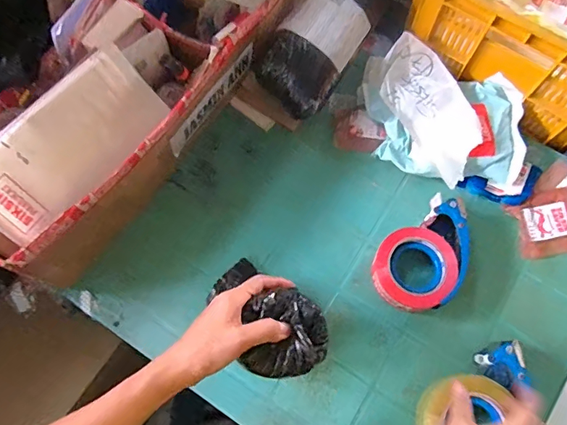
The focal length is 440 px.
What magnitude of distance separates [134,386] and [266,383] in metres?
0.22

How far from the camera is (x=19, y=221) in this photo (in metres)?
0.50

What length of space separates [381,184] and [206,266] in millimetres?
299

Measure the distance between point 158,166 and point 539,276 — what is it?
573 mm

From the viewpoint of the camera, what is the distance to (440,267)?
594mm

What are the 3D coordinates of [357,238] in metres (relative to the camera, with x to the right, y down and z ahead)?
(0.113, 0.039, 0.663)

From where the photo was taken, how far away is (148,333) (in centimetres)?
61.9

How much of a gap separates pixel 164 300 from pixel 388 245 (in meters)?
0.32

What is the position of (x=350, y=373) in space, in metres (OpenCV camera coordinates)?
(0.091, 0.216, 0.594)

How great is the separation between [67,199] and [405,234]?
1.431 feet

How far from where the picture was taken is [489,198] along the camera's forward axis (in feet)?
2.17

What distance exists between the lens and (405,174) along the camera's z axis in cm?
68.4

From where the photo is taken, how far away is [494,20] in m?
0.57

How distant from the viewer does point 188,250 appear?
0.65 m

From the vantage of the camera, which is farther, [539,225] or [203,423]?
[203,423]

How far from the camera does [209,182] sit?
688 millimetres

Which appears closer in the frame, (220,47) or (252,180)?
(220,47)

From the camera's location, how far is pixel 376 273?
2.016ft

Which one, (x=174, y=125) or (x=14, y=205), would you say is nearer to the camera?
(x=14, y=205)

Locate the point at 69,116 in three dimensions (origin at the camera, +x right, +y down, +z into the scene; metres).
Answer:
(-0.242, -0.109, 0.508)

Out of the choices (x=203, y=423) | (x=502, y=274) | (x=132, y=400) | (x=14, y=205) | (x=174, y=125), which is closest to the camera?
(x=132, y=400)

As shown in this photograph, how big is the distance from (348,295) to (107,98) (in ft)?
1.34

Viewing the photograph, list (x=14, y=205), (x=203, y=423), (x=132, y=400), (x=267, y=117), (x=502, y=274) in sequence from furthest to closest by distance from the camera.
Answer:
(x=203, y=423) → (x=267, y=117) → (x=502, y=274) → (x=14, y=205) → (x=132, y=400)
